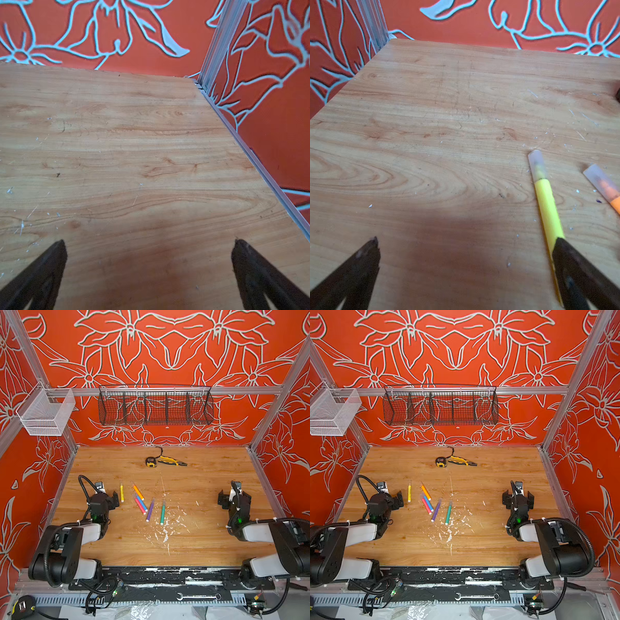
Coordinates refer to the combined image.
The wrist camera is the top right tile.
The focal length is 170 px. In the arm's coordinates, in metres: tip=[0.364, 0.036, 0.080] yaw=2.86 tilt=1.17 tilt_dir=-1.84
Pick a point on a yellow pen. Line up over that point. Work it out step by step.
Yellow pen: pixel (546, 209)
Where the gripper would land: (463, 270)
Gap right in the picture ≈ 0.078 m
Gap up in the picture ≈ 0.042 m
Picture right, in the arm's axes = (cos(yaw), sin(yaw)) = (cos(2.86), sin(2.86)) = (-0.961, 0.278)
Picture up, in the arm's axes = (-sin(yaw), cos(yaw)) = (-0.278, -0.961)
Move = gap right × picture right + gap up × picture up = 0.078 × (-0.961, 0.278) + 0.042 × (-0.278, -0.961) = (-0.087, -0.019) m
Target = tip + move = (0.364, 0.036) + (-0.087, -0.019) = (0.277, 0.017) m
Distance to move = √((-0.087)² + (-0.019)²) = 0.089 m
Already lined up (within 0.02 m)? 0.089 ≥ 0.02, so no
